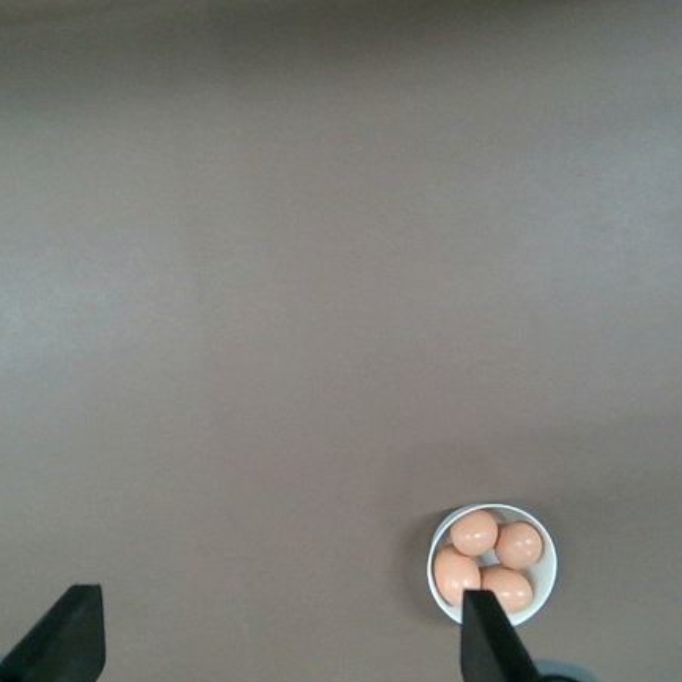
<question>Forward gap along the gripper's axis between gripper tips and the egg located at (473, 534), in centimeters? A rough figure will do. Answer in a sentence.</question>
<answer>Only counting the approach direction, the egg located at (473, 534) is forward of the fingertip plane by 36 centimeters.</answer>
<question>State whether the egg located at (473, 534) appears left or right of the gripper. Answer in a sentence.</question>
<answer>The side of the gripper that the egg located at (473, 534) is on is the right.</answer>
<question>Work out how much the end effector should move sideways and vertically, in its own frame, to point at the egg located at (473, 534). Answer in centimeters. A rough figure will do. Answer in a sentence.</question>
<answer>The alignment correction needed for the egg located at (473, 534) in the end effector's frame is 14 centimeters to the right and 12 centimeters down.</answer>
